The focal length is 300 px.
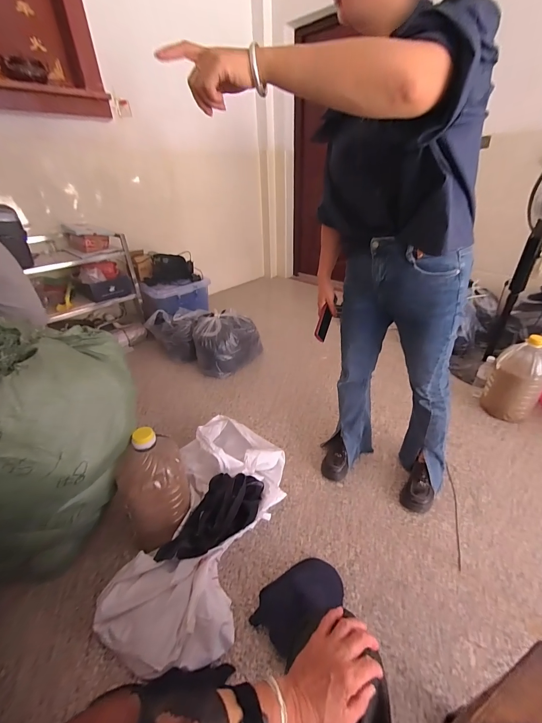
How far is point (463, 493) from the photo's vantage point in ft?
3.63

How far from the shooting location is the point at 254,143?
7.775 ft

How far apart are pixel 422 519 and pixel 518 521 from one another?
31.1cm

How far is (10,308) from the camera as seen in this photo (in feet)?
3.56

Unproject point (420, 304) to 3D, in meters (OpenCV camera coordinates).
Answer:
(0.380, -0.147, 0.760)

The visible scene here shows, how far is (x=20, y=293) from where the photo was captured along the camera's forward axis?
107.9 cm

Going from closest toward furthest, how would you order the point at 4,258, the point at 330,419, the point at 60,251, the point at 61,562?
the point at 61,562 → the point at 4,258 → the point at 330,419 → the point at 60,251

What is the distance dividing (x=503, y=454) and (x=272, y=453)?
3.096 feet

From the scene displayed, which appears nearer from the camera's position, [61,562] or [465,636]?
[465,636]

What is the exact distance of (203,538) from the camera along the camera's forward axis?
88.6 centimetres

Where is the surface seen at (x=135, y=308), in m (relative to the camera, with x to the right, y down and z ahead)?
(-0.963, -0.390, 2.136)

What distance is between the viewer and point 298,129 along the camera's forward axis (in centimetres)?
231.4

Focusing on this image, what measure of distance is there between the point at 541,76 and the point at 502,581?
90.50 inches

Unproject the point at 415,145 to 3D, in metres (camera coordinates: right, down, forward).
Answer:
(0.224, -0.336, 0.455)

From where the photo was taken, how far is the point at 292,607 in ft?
2.76

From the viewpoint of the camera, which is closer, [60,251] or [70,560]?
[70,560]

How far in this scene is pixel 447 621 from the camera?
820mm

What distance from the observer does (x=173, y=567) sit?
88.5 centimetres

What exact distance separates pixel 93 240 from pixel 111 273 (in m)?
0.20

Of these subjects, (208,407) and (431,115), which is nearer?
(431,115)

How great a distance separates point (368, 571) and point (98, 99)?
2371 millimetres

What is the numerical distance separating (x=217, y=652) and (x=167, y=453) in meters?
0.50

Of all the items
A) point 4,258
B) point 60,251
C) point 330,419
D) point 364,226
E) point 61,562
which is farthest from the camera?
point 60,251
